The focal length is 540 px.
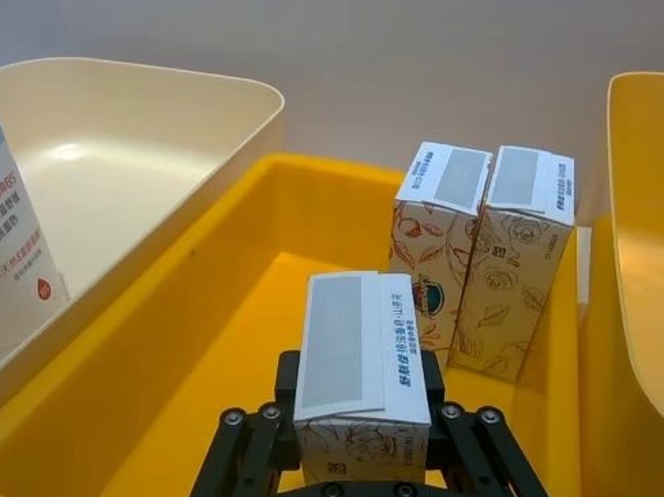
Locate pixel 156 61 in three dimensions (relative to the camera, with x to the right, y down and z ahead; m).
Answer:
(-0.148, -0.157, 0.452)

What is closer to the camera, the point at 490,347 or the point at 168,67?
the point at 490,347

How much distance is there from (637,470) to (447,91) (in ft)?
0.998

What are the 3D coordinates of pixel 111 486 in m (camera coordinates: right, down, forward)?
(-0.093, 0.101, 0.221)

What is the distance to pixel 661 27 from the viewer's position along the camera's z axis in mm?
323

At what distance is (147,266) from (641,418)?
19.3cm

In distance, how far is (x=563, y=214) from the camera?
0.215 m

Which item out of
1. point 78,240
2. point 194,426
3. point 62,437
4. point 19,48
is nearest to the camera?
point 62,437

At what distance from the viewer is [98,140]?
48.6cm

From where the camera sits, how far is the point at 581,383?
0.187 meters

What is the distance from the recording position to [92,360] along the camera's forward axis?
0.195m

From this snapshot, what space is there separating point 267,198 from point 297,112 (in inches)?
5.51

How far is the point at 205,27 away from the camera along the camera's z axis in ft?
1.383

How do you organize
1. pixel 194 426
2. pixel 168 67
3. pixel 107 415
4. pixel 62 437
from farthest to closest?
1. pixel 168 67
2. pixel 194 426
3. pixel 107 415
4. pixel 62 437

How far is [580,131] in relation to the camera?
1.215ft

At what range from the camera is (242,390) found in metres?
0.267

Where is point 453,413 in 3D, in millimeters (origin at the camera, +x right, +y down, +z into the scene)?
(34, 46, 149)

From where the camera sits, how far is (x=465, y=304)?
251 millimetres

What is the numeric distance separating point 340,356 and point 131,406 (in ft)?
0.388

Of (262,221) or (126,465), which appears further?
(262,221)

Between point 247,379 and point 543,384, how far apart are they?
0.474ft

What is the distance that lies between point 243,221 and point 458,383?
0.142 metres

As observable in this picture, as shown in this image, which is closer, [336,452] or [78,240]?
[336,452]
